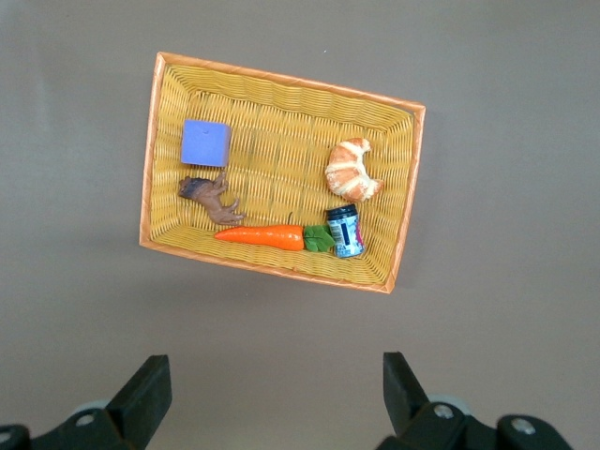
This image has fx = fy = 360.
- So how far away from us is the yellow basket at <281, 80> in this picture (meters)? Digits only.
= 0.504
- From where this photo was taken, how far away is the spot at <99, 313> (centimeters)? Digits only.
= 59.8
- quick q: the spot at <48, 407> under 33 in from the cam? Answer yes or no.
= Yes
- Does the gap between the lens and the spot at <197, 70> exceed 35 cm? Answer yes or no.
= Yes
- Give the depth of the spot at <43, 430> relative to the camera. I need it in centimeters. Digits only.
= 61.1
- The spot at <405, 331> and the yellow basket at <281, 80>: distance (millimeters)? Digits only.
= 442
